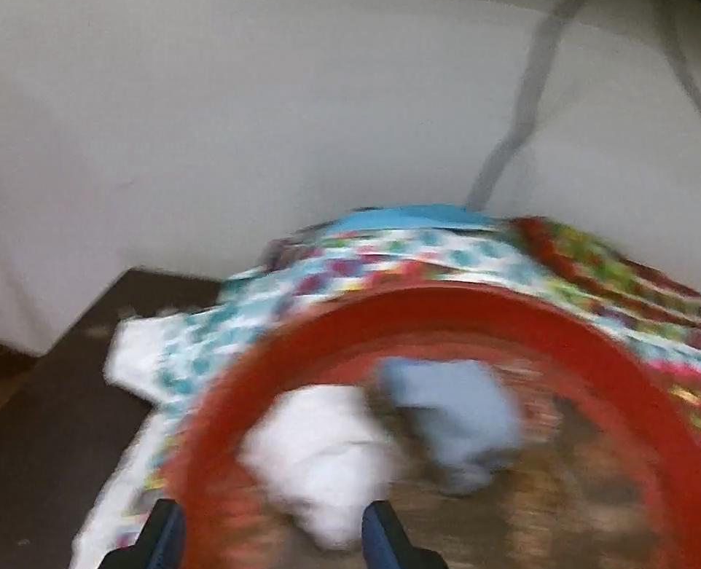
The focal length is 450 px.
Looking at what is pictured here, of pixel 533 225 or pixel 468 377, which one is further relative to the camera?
pixel 533 225

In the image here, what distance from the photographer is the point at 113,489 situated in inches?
13.49

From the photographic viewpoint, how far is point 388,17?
1.211 ft

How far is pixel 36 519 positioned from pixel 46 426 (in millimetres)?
120

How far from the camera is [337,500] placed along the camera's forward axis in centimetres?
17.2

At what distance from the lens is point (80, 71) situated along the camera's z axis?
1.527ft

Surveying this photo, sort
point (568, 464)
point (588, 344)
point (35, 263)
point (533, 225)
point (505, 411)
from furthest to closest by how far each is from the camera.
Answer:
point (35, 263)
point (533, 225)
point (588, 344)
point (568, 464)
point (505, 411)

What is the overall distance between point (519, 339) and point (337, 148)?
0.889ft

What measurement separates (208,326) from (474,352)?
0.318 meters

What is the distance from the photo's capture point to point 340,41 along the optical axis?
0.395 meters

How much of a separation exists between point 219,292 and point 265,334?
0.351 metres

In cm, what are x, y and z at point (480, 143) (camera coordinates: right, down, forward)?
(13.1, -14.3, 41.7)

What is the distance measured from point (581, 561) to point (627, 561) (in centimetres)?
3.5

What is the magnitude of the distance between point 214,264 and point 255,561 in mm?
479

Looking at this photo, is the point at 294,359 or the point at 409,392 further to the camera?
the point at 294,359

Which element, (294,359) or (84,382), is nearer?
(294,359)

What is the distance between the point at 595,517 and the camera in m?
0.208

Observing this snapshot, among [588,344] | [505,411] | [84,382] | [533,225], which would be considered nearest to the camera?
[505,411]

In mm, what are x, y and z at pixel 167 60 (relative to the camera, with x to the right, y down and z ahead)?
(-192, -271, 442)

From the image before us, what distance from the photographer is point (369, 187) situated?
0.481m

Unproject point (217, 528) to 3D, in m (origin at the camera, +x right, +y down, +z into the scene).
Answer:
(-0.065, 0.122, 0.193)

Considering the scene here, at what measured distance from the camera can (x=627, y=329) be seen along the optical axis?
339 mm

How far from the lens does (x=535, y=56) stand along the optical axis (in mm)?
350
